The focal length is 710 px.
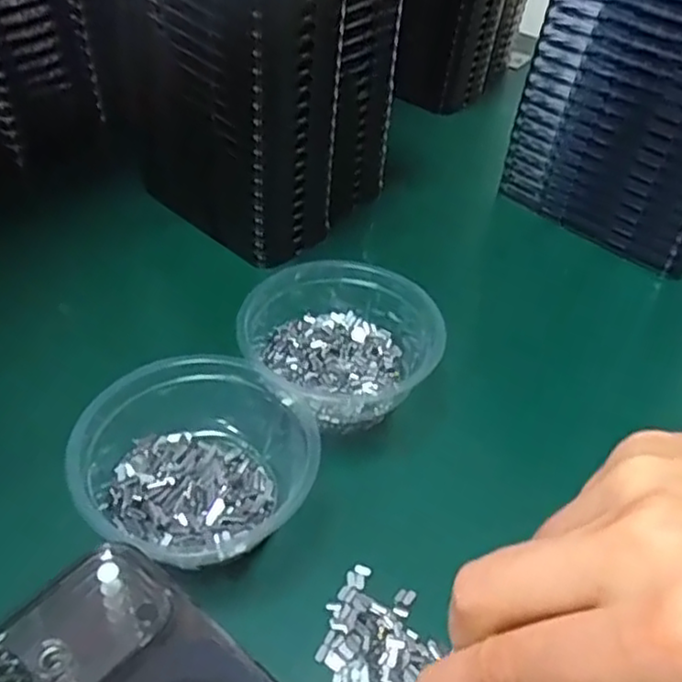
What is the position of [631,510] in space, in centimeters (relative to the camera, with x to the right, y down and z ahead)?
(6.6, 3.8, 16.1)

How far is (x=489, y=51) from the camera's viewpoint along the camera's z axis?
2.281ft

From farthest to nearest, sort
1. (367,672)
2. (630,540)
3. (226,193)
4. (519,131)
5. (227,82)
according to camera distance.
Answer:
(519,131)
(226,193)
(227,82)
(367,672)
(630,540)

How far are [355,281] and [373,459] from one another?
0.352ft

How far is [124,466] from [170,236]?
0.237m

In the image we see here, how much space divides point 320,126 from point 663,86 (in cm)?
22.3

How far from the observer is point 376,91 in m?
0.511

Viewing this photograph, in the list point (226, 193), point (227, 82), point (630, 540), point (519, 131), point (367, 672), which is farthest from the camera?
point (519, 131)

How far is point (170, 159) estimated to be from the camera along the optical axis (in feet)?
1.719

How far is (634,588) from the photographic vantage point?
0.493 ft

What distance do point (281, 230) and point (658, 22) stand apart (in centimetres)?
27.5

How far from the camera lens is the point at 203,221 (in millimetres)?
527

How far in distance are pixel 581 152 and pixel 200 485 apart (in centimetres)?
36.6

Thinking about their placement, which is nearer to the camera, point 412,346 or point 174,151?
point 412,346

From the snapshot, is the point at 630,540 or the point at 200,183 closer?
the point at 630,540

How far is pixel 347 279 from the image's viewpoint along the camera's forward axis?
0.429 m

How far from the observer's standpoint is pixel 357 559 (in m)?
0.348

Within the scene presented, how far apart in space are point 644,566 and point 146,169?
496 millimetres

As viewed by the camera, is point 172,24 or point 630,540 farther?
point 172,24

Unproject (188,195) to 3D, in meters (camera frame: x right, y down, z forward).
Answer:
(-0.112, -0.107, 0.525)

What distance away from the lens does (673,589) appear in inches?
5.73

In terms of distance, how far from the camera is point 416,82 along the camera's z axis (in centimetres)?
67.9

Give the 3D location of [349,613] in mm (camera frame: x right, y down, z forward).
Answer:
(4, 124, 325)
